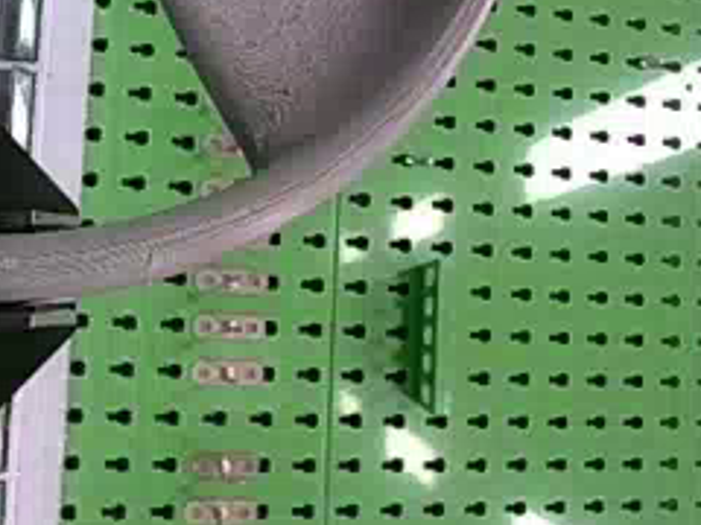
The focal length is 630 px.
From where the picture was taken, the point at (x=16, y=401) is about forty-nine centimetres away.
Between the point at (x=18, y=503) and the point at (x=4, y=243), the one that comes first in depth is the point at (x=4, y=243).
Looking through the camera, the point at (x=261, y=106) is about sixteen centimetres away.
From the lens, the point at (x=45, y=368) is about fifty-seven centimetres away.
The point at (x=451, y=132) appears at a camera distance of seventy-five centimetres.
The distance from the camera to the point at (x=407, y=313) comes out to seventy-two centimetres.
